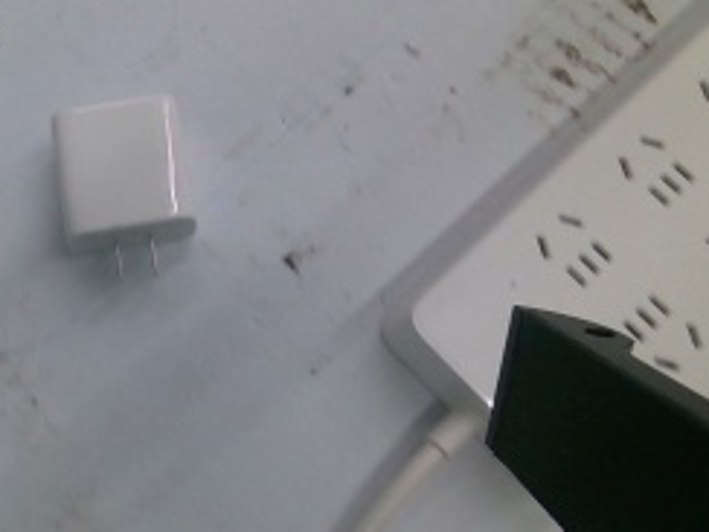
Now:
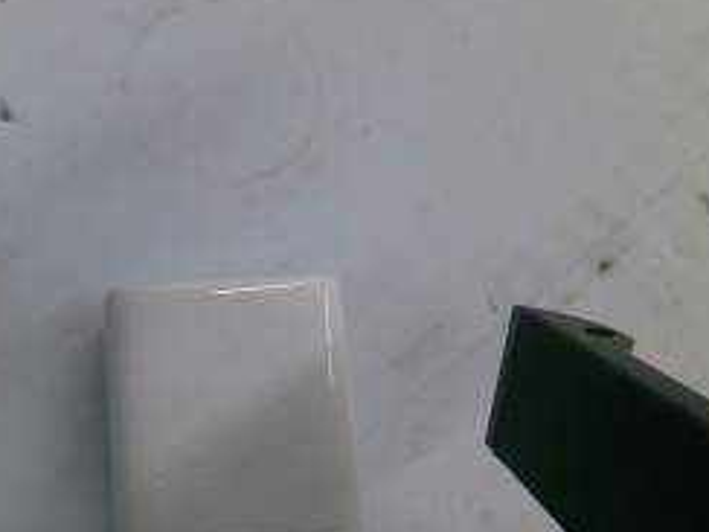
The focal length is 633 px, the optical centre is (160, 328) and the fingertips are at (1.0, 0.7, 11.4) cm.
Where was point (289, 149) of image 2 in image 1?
[157, 43]
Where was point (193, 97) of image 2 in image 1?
[99, 20]
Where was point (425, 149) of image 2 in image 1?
[239, 35]
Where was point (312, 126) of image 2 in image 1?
[170, 28]
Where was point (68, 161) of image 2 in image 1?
[29, 64]
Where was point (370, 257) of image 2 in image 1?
[209, 99]
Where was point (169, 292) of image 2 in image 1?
[86, 112]
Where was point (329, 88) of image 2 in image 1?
[180, 6]
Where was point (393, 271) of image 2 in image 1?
[223, 105]
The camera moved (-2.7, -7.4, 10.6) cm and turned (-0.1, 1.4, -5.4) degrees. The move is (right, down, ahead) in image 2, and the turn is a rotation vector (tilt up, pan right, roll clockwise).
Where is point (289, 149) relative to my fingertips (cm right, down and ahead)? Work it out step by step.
Match in image 1: (157, 43)
Lens distortion: small
Corrected for the turn = (157, 43) rotated by (0.1, -1.4, 5.4) degrees = (168, 42)
Shift in x = 168 - 289 = -121 px
Pixels from centre = 168 - 160 = 8 px
Depth = (focal length · move right - pixels from centre · move ahead) / shift = (633 · (-2.7) - 8 · 10.6) / (-121) = (-1709.1 - 84.8) / (-121) = -1793.9 / (-121) = 14.8 cm
Right of the camera = (x - centre x) · depth / focal length = (289 - 160) · 14.8 / 633 = 3.0 cm
Down from the camera = (y - centre y) · depth / focal length = (149 - 328) · 14.8 / 633 = -4.2 cm
Offset = (right, down, depth) - fingertips = (3.0, -4.2, 14.8) - (1.0, 0.7, 11.4) = (2.0, -4.9, 3.4) cm
Between the fingers? no
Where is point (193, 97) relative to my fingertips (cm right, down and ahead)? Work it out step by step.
Match in image 1: (99, 20)
Lens distortion: small
Corrected for the turn = (99, 20) rotated by (0.1, -1.4, 5.4) degrees = (113, 13)
Shift in y = 13 - 97 = -84 px
Pixels from centre = 13 - 328 = -315 px
Depth = (focal length · move down - pixels from centre · move ahead) / shift = (633 · (-7.4) - (-315) · 10.6) / (-84) = (-4684.2 - (-3339)) / (-84) = -1345.2 / (-84) = 16.0 cm
Right of the camera = (x - centre x) · depth / focal length = (193 - 160) · 16.0 / 633 = 0.8 cm
Down from the camera = (y - centre y) · depth / focal length = (97 - 328) · 16.0 / 633 = -5.8 cm
Offset = (right, down, depth) - fingertips = (0.8, -5.8, 16.0) - (1.0, 0.7, 11.4) = (-0.2, -6.5, 4.6) cm
Between the fingers? no
